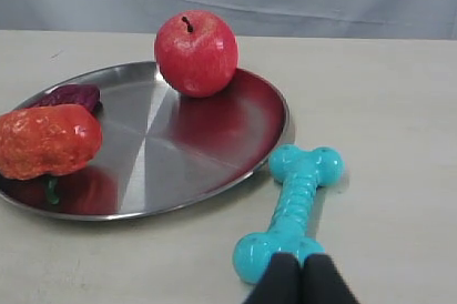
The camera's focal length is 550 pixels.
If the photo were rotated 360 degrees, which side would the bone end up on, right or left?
Right.

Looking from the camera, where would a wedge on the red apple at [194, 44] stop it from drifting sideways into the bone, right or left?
Right.

